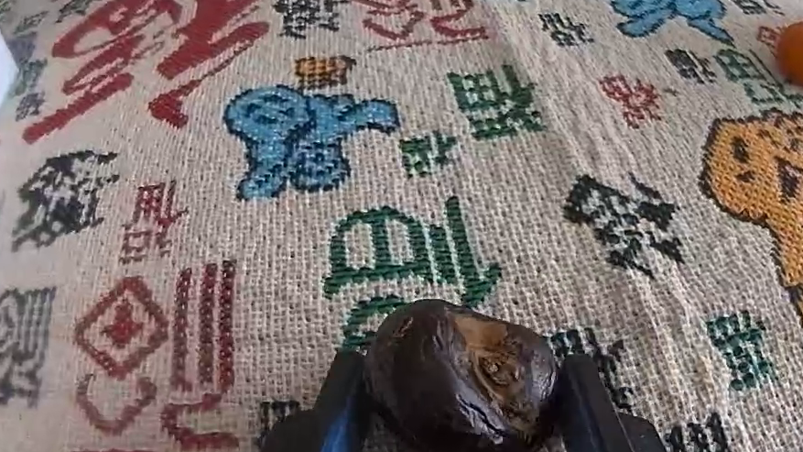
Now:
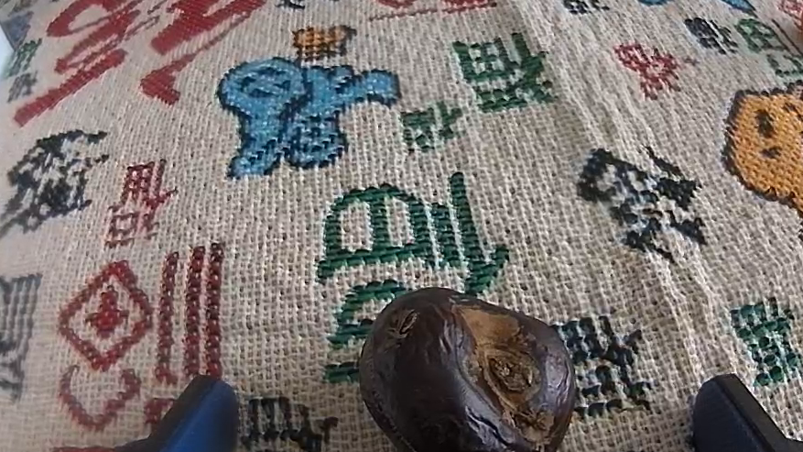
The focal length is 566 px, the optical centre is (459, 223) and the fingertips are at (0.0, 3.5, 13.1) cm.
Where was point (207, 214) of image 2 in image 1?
[218, 233]
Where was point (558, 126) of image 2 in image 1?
[546, 153]
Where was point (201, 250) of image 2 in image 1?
[214, 267]
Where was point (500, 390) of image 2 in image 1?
[489, 384]
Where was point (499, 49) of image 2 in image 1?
[491, 81]
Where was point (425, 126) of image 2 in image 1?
[422, 153]
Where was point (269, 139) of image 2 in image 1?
[275, 163]
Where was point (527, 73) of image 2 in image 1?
[517, 104]
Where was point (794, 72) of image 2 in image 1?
[769, 100]
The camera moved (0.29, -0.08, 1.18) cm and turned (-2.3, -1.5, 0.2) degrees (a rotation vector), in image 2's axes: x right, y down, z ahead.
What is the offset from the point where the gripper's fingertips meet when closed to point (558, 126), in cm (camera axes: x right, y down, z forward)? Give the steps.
Same point in image 1: (546, 153)
Lens distortion: small
Corrected for the turn = (546, 153) rotated by (2.3, 1.5, -0.2) degrees = (562, 129)
Parallax in x = 562 − 558 = 4 px, too small to triangulate
Depth by eye ≈ 15.8 cm
Right of the camera = (x − centre x) × depth / focal length = (558 − 459) × 15.8 / 566 = 2.8 cm
Down from the camera = (y − centre y) × depth / focal length = (126 − 223) × 15.8 / 566 = -2.7 cm
From the fingertips = (right, down, depth) − fingertips = (2.8, -2.7, 15.8) − (0.0, 3.5, 13.1) = (2.8, -6.2, 2.7) cm
If I closed now, would that point be between the fingertips? no
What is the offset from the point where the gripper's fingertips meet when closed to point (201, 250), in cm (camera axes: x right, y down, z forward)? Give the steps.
Same point in image 1: (214, 267)
Lens distortion: significant, but it mostly cancels in the depth
Corrected for the turn = (214, 267) rotated by (2.3, 1.5, -0.2) degrees = (232, 245)
Parallax in x = 232 − 201 = 31 px
Pixels from centre = 232 − 459 = -227 px
Depth = (focal length × move right − pixels from centre × move ahead) / parallax = (566 × 0.29 − (-227) × 1.18) / 31 = (164.14 − (-267.86)) / 31 = 432 / 31 = 13.9 cm
Right of the camera ≈ -6.8 cm
Down from the camera ≈ 0.7 cm
From the fingertips = (right, down, depth) − fingertips = (-6.8, 0.7, 13.9) − (0.0, 3.5, 13.1) = (-6.8, -2.8, 0.8) cm
If I closed now, would that point be between the fingertips? no
